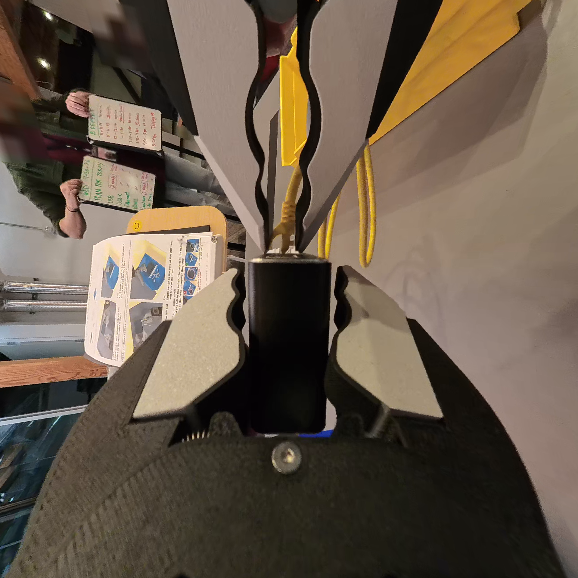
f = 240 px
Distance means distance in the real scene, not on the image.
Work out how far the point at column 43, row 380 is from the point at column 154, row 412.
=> 2987 millimeters
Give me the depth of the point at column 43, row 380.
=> 2078 millimeters
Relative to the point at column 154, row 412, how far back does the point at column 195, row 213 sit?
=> 438 millimeters
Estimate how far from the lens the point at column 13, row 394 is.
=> 3188 millimeters
